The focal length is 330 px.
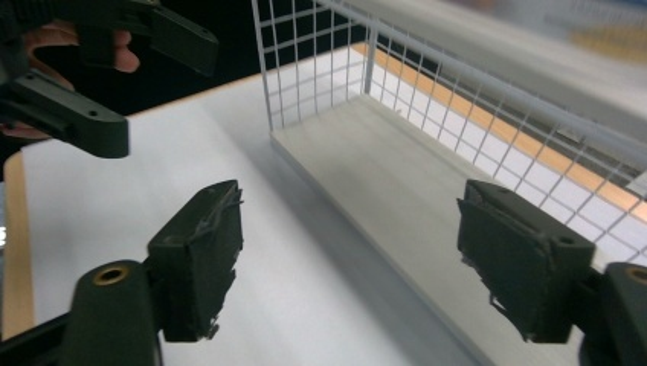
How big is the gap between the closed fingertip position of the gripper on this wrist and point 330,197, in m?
0.222

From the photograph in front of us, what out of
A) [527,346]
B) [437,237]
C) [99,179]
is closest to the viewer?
[527,346]

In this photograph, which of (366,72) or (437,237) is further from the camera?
(366,72)

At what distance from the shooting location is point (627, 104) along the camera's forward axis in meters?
0.115

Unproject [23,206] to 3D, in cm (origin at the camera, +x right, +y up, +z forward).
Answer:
(-32.1, -2.6, 35.3)

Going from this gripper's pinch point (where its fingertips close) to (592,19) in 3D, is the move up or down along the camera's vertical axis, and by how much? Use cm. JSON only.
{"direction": "up", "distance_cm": 6.7}

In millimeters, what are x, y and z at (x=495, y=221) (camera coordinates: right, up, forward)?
(44, -10, 85)

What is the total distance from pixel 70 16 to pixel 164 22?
0.046 m

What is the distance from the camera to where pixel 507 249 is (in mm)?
82

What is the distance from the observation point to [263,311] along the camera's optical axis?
26.9 centimetres

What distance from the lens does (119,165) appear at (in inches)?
15.16

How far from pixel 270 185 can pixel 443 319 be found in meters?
0.212

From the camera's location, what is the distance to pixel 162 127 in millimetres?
435

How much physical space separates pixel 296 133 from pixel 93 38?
23.2 cm

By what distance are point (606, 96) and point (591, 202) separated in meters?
0.294

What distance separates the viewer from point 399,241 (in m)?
0.295

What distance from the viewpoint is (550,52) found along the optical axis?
0.134m

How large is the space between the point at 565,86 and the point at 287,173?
0.284 meters

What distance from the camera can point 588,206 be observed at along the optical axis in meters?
0.342

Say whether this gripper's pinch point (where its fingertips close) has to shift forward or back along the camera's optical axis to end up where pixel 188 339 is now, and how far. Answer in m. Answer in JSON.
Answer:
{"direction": "back", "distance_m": 0.045}

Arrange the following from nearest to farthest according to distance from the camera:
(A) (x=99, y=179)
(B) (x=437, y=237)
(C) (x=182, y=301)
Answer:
(C) (x=182, y=301), (B) (x=437, y=237), (A) (x=99, y=179)

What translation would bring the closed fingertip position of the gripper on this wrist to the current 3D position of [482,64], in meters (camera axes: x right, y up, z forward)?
(0.063, 0.059, 0.036)

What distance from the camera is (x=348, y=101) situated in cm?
44.6

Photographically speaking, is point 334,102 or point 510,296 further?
point 334,102

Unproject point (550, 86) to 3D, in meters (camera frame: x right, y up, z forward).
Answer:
(0.090, 0.038, 0.131)

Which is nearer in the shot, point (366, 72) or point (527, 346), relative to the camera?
point (527, 346)

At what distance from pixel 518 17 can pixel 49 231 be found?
0.415 m
